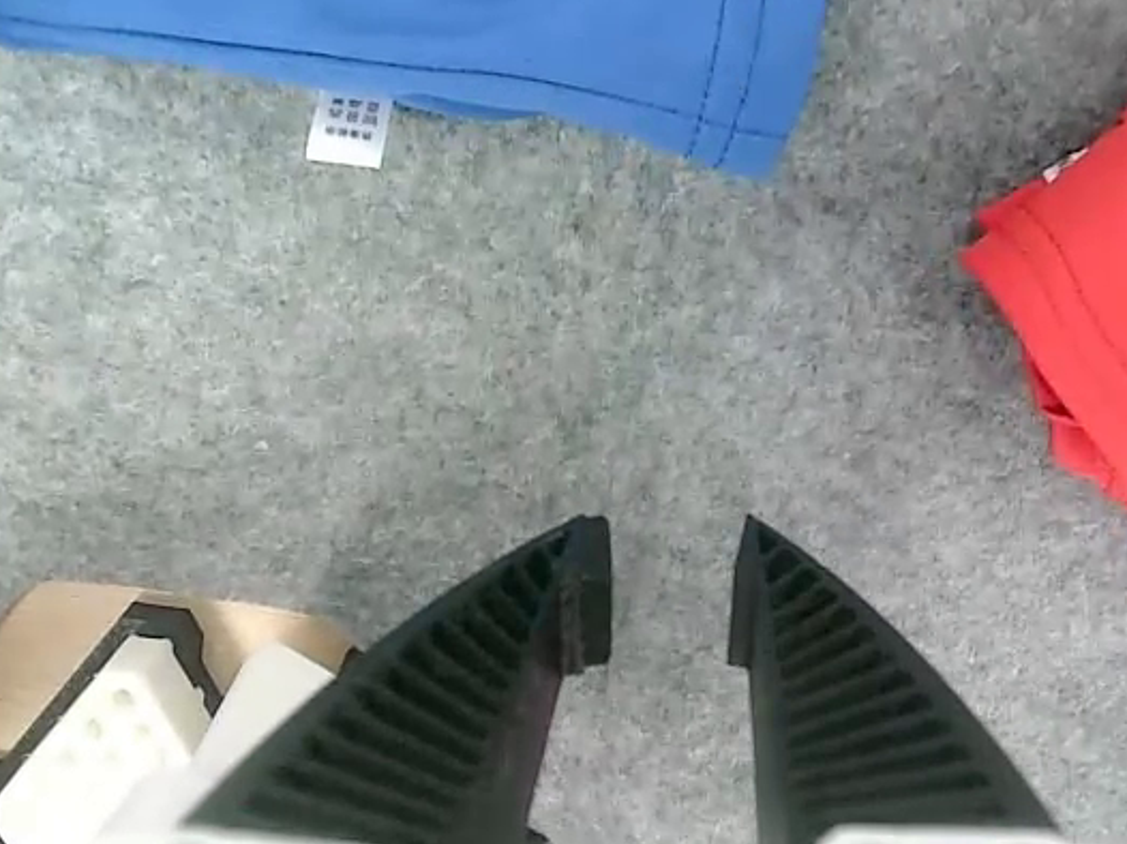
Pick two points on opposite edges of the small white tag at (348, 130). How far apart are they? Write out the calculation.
Real size ≈ 1.6 cm
Edges: (310, 126), (387, 135)
Apparent size = √((387 − 310)² + (135 − 126)²) = 78 px
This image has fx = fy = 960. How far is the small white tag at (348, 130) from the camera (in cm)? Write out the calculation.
Depth = focal length × real size / apparent size = 960 × 1.6 / 78 = 19.7 cm
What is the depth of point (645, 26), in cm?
19.2
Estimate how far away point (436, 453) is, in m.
0.224
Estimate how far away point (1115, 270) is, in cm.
19.9
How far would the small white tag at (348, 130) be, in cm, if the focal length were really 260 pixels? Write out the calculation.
Depth = focal length × real size / apparent size = 260 × 1.6 / 78 = 5.3 cm
